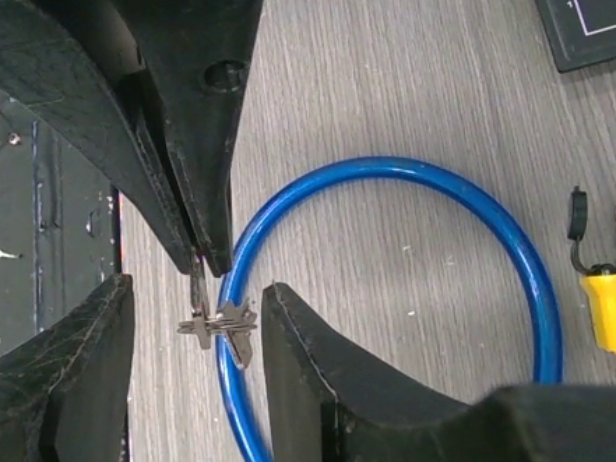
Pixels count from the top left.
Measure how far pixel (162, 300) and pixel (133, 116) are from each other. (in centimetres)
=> About 26.6cm
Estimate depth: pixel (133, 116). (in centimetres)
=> About 11.3cm
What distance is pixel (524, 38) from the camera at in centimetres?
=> About 33.9cm
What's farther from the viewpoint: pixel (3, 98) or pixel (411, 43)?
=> Pixel (3, 98)
